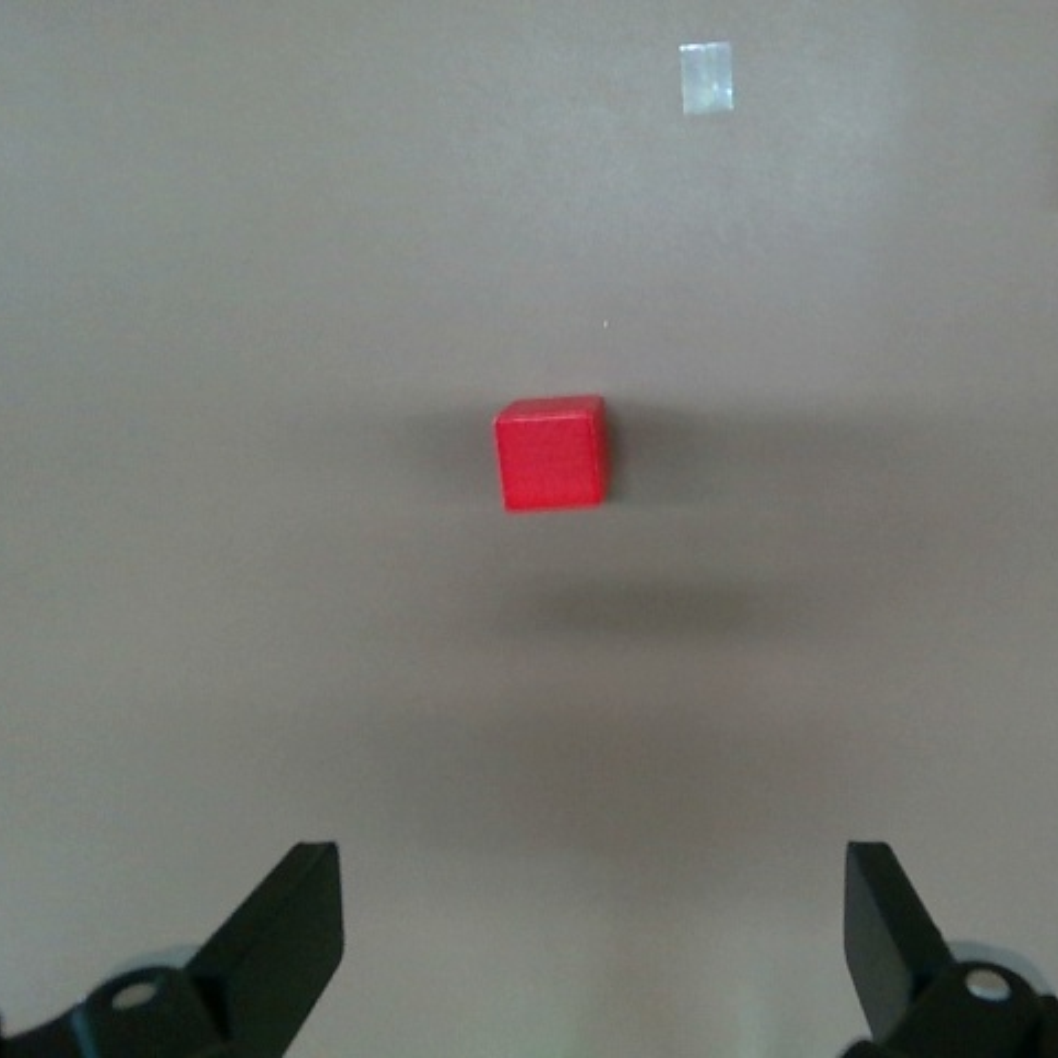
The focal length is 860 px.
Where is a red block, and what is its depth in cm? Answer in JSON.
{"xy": [549, 439], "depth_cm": 41.0}
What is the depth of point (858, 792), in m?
0.52
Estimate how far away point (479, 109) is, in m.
0.41
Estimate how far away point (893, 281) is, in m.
0.43
